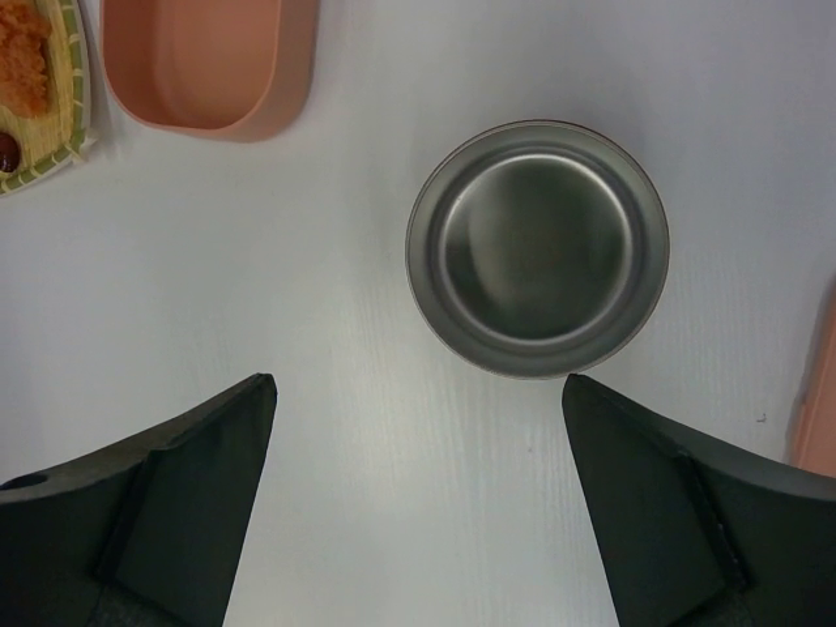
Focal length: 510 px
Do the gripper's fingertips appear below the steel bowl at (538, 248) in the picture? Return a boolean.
True

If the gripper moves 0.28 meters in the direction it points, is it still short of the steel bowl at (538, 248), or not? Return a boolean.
False

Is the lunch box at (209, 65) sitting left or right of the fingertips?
left

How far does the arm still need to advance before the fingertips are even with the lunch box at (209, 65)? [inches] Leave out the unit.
8.5

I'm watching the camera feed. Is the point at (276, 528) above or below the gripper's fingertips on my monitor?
Below

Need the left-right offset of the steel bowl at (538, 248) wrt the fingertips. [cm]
6.1 to the right

